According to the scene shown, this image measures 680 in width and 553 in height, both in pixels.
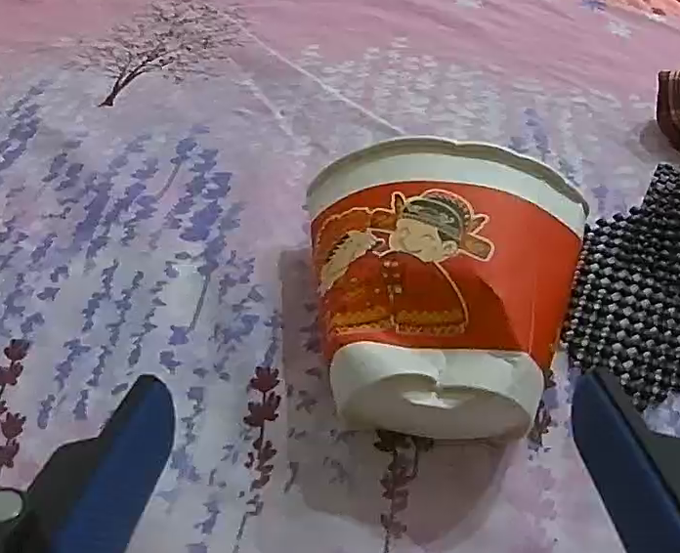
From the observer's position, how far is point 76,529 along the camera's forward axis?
0.249ft

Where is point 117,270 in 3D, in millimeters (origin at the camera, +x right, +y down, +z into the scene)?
(-81, -1, 208)

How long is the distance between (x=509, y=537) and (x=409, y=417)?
44 mm

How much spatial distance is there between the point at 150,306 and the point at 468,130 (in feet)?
0.535

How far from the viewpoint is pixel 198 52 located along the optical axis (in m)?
0.318

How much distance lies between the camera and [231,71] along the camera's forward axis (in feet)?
0.994

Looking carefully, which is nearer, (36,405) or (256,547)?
(256,547)

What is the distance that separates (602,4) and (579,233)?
0.309m

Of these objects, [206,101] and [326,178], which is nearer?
[326,178]

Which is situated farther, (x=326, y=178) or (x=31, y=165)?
(x=31, y=165)

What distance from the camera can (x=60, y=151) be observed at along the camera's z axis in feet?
0.840

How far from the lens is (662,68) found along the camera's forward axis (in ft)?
1.076

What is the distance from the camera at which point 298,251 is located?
216 mm

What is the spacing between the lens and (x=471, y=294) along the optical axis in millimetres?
153

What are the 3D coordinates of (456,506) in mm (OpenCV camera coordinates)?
(31, 63, 153)

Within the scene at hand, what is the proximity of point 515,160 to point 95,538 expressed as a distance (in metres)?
0.158

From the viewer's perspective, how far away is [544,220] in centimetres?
17.3
